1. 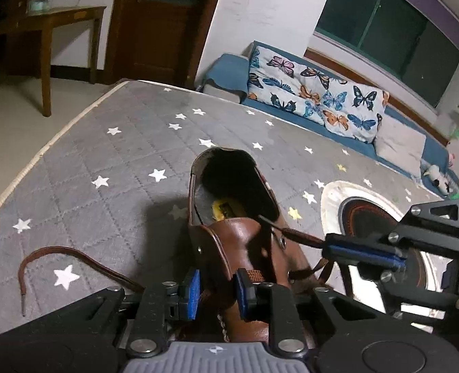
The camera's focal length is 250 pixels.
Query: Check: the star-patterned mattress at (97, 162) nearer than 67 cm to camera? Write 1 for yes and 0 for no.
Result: 1
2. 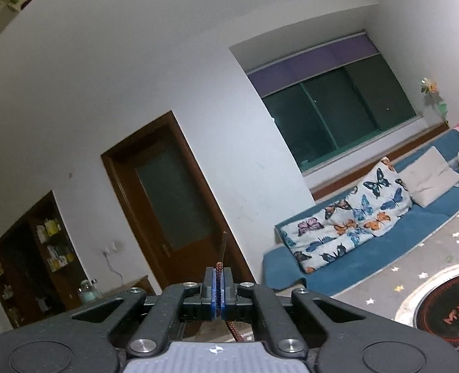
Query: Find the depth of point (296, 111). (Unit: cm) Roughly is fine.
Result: 283 cm
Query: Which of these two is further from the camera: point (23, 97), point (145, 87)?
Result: point (145, 87)
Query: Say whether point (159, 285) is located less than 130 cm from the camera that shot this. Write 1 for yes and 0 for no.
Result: 0
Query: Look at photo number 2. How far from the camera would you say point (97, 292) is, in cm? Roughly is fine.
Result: 208 cm
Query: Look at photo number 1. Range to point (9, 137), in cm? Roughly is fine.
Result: 119 cm
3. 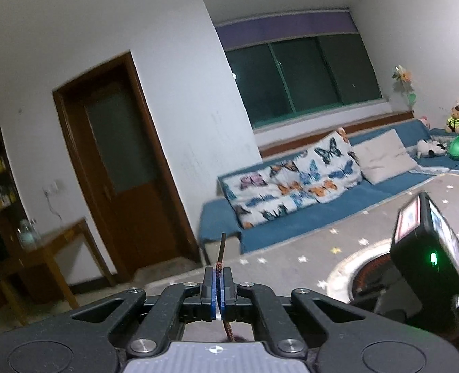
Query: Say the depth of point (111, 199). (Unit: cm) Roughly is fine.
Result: 233 cm
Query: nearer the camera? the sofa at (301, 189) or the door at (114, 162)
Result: the sofa
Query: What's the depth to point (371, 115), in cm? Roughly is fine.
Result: 267 cm
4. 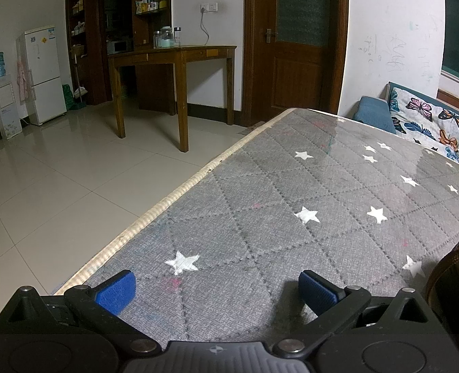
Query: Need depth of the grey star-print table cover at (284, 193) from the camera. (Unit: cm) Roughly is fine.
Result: 24 cm
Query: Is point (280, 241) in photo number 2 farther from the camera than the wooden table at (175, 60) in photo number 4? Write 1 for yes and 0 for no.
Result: 1
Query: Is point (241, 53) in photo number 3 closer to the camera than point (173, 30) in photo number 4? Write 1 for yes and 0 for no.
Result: 0
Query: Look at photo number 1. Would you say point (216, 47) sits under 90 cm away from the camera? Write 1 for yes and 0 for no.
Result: 0
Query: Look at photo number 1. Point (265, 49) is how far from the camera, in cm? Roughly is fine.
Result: 167 cm
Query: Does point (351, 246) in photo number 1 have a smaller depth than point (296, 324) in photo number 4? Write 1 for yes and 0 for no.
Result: 0
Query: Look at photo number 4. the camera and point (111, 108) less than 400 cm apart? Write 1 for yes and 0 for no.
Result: 1
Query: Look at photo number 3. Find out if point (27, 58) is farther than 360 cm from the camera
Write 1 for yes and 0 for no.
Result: 0
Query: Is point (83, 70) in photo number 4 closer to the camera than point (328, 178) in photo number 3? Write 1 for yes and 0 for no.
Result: 0
